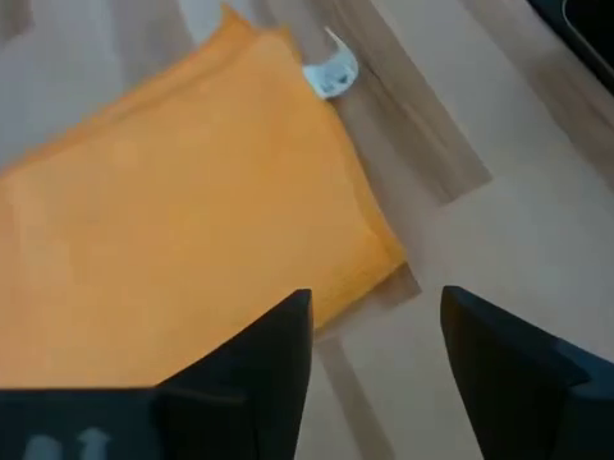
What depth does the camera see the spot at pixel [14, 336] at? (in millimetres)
Roughly 196 mm.
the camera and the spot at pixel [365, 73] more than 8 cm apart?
Yes
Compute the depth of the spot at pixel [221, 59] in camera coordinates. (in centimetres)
Roughly 21.4 cm from the viewpoint.
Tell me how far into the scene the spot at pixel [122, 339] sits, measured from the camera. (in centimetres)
About 18.0 cm from the camera.
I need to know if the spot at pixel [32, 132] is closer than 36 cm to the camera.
Yes
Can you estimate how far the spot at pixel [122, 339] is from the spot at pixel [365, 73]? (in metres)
The distance is about 0.156 m.
